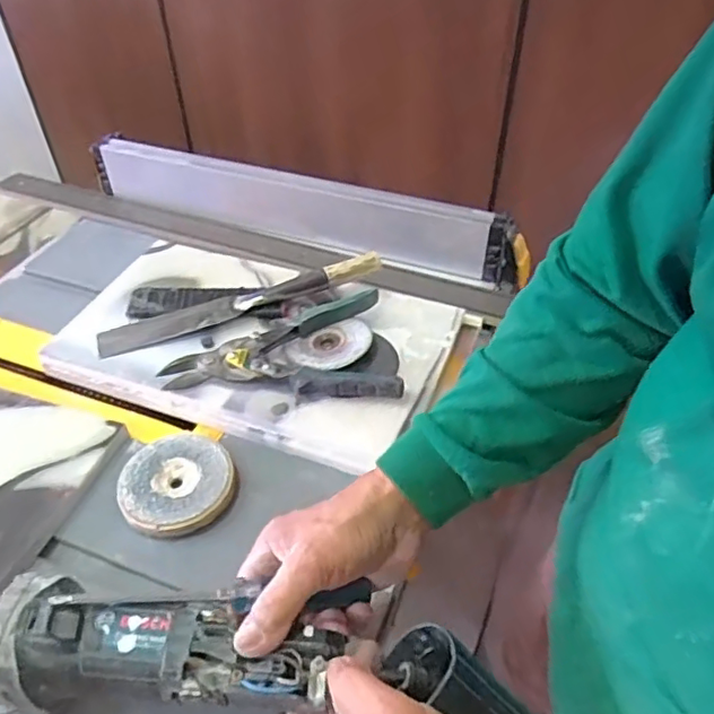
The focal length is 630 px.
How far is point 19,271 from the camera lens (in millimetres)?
834

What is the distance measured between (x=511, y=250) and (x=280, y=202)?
31.1cm

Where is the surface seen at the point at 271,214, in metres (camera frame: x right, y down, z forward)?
(-0.117, -0.196, 0.864)

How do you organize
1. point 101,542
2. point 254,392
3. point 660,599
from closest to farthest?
point 660,599 → point 101,542 → point 254,392

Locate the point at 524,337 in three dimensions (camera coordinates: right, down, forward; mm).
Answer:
(112, -13, 423)

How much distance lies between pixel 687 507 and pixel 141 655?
0.317m

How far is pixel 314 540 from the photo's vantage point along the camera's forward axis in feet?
1.308

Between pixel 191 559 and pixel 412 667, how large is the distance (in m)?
0.234

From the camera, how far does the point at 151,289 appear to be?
0.724 m

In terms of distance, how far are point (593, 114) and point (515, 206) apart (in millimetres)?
223

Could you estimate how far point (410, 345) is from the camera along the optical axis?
2.229 ft

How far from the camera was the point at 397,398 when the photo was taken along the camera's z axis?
0.614m

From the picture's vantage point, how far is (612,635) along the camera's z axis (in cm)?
35.5

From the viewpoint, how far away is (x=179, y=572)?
0.539 metres

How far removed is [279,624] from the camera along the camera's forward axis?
1.265 feet

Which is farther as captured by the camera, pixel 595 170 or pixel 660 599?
pixel 595 170

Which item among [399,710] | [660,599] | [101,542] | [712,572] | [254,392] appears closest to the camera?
[712,572]

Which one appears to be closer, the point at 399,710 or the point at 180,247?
the point at 399,710

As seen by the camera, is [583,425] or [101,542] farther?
[101,542]

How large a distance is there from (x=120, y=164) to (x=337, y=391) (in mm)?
531

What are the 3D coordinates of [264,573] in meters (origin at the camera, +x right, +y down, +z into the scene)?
(-0.063, 0.148, 0.431)

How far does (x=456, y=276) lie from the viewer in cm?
80.4

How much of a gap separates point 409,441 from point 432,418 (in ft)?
0.073
